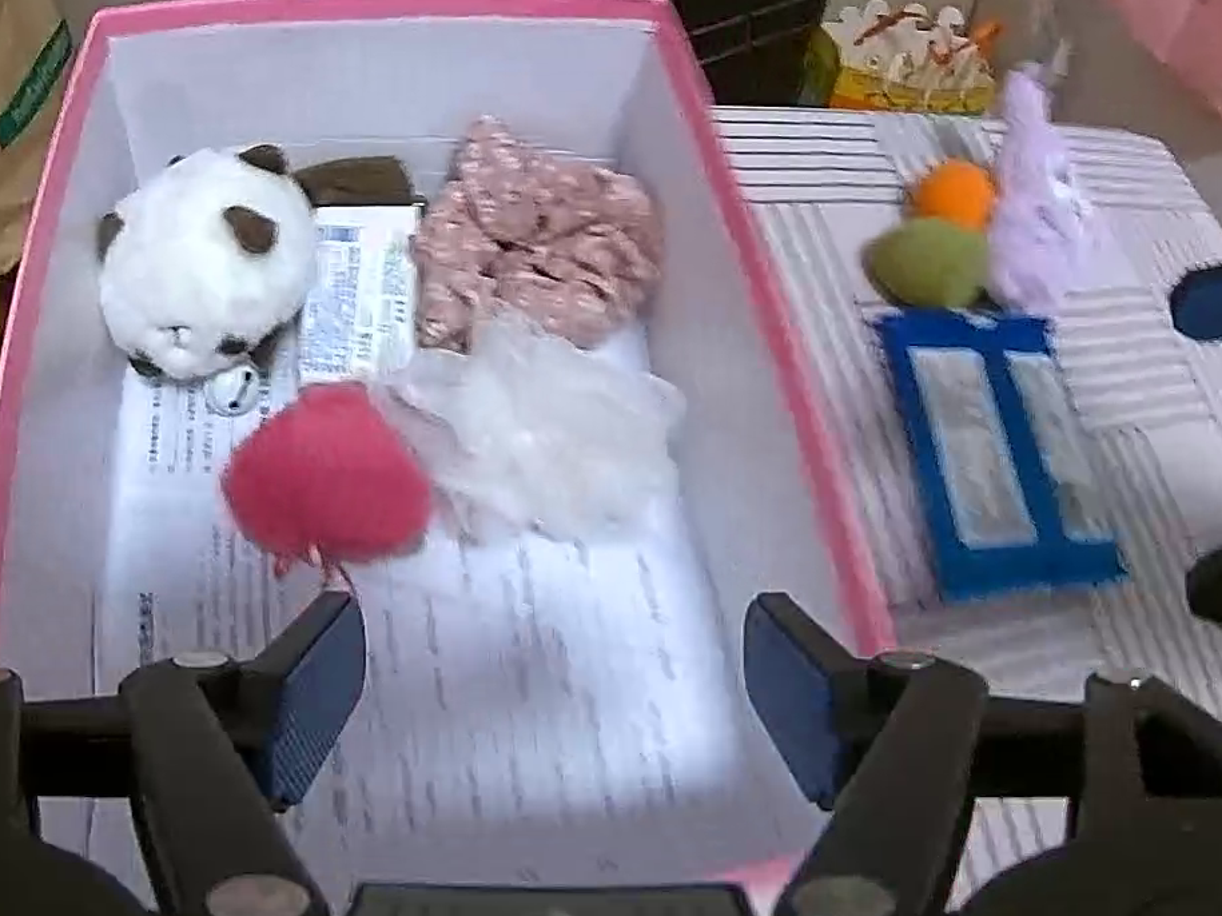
If the pink floral scrunchie were nudged slightly to the right from the camera's view, would the pink floral scrunchie and the red fluffy ball at (330, 486) end up closer together or further apart?
=> further apart
Suppose the picture is mirrored top-to-bottom. Is the pink floral scrunchie then to the left or right of the blue pouch?
=> left
Trimming the image from the top edge downward, which of the blue pouch or the white panda plush at (207, 259) stays visible longer?
=> the blue pouch
To push the red fluffy ball at (330, 486) toward the blue pouch, should I put my hand on the right or left side of the red fluffy ball at (330, 486), as seen from the camera?
=> left
